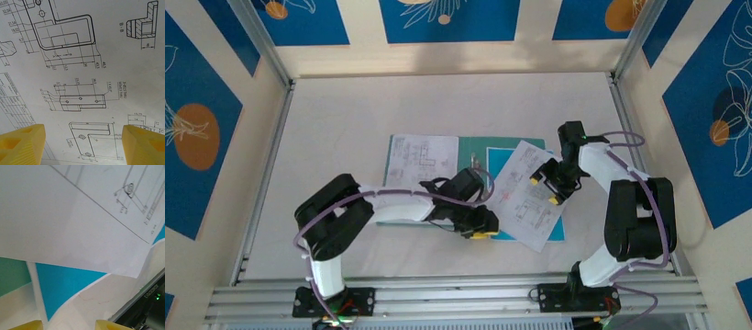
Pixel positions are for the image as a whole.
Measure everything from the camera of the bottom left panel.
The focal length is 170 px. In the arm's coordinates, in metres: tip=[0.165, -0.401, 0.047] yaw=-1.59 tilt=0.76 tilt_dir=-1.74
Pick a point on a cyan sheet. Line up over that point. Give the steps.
Cyan sheet: at (62, 287)
Spot straight below the gripper: (42, 304)
Gap right in the image: about 0.018 m
Gap up in the image: about 0.005 m
Image right, in the arm's axes = (cos(yaw), sin(yaw)) = (cos(-1.59), sin(-1.59)) = (-0.019, -1.000)
Image up, in the arm's axes = (-sin(yaw), cos(yaw)) = (1.000, -0.019)
Move = gap right * image right + gap up * image up = 0.018 * (-0.019, -1.000) + 0.005 * (1.000, -0.019) = (0.005, -0.018) m
Goal = tip + move = (0.165, -0.401) + (0.005, -0.018) = (0.170, -0.419) m
Length of the move = sqrt(0.005^2 + (-0.018)^2) = 0.019 m
Lined up before the move (within 0.02 m)? 0.019 < 0.02, so yes
